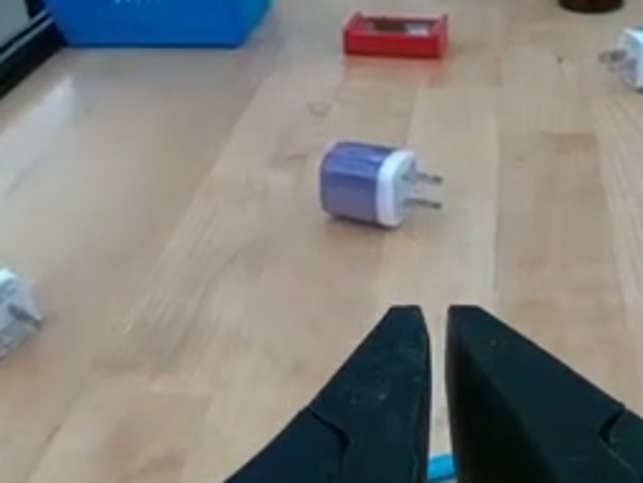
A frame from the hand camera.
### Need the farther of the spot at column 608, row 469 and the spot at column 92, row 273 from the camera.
spot at column 92, row 273

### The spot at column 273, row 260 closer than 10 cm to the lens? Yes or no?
no

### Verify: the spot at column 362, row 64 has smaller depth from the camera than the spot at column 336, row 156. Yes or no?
no

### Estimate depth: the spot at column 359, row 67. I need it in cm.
50.0

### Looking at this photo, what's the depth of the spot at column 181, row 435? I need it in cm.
27.3

